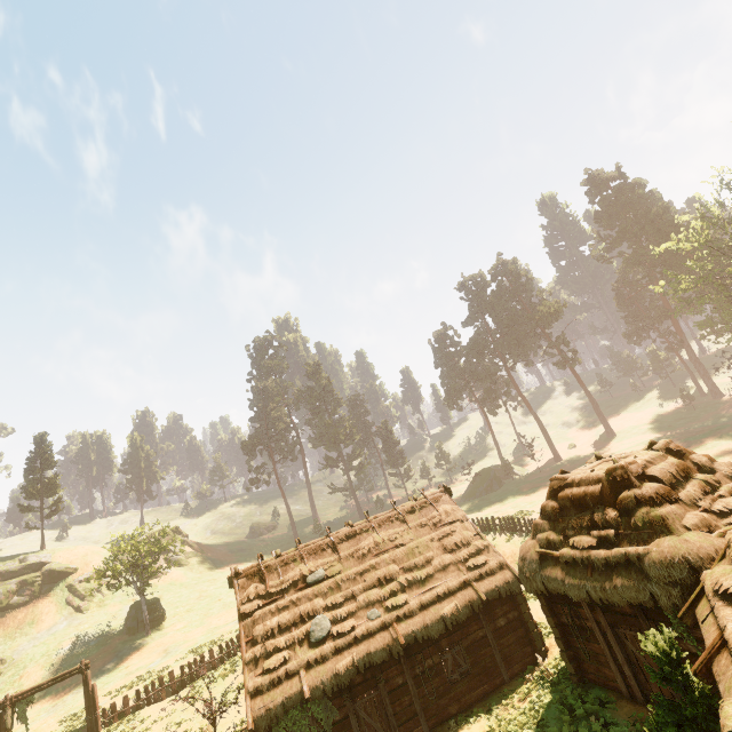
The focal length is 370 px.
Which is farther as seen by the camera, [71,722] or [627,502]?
[71,722]

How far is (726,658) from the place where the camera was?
659 cm

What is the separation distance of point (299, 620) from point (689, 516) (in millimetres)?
15043

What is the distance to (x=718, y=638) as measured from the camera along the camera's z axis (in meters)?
6.89

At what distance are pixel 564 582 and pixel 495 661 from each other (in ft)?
23.1

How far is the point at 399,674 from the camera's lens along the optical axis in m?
15.0

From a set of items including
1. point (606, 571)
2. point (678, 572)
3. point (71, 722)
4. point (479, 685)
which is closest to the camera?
point (678, 572)

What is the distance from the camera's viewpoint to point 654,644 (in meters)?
8.02

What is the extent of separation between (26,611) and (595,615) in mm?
57272

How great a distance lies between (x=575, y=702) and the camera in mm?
11898

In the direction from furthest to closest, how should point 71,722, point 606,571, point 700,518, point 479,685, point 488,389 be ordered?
point 488,389 > point 71,722 > point 479,685 > point 606,571 > point 700,518

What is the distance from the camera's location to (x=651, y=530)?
10398 millimetres

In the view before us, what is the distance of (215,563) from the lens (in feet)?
182

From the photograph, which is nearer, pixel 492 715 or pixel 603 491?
pixel 603 491

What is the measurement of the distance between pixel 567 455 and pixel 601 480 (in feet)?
182

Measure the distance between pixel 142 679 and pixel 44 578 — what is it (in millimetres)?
27981

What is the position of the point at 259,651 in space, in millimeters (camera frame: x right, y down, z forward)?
(-4390, 11714, 15023)

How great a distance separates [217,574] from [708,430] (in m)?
63.6

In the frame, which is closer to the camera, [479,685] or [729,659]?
[729,659]

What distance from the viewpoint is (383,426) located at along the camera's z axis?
2904 inches

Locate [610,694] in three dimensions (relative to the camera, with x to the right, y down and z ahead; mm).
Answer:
(7871, 10599, 11797)

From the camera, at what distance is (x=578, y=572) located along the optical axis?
38.7 feet

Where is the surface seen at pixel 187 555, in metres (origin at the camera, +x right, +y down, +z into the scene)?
(-26.97, 28.53, 55.16)
